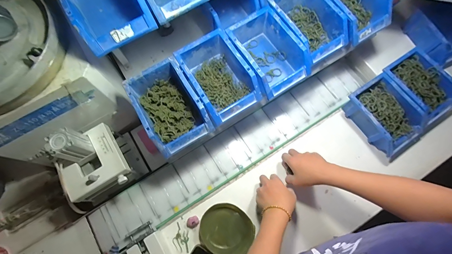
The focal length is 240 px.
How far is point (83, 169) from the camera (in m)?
0.473
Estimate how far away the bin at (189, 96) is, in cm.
50.7
